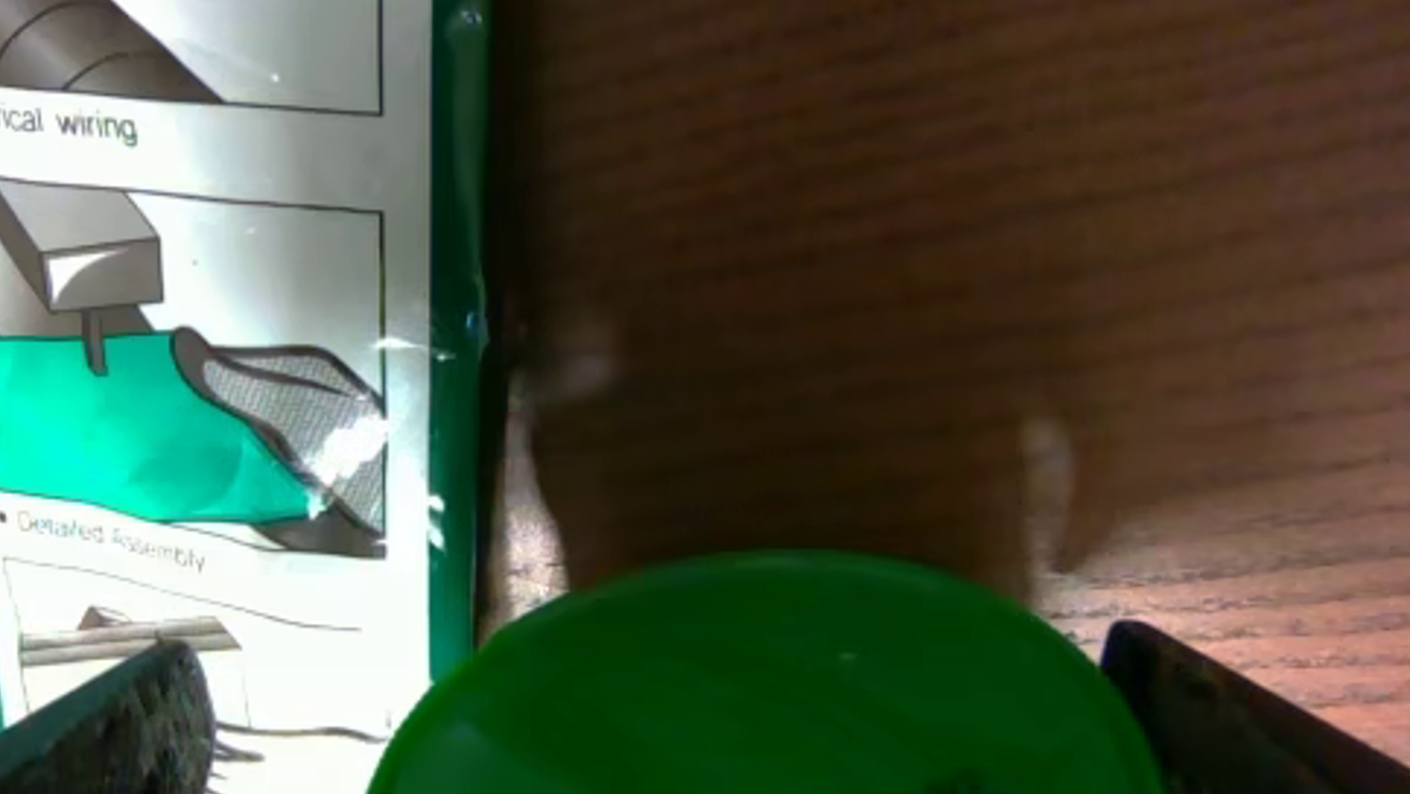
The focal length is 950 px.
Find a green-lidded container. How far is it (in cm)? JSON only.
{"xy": [769, 725], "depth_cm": 8.1}
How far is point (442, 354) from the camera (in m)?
0.099
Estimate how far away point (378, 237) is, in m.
0.094
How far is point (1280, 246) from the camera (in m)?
0.092
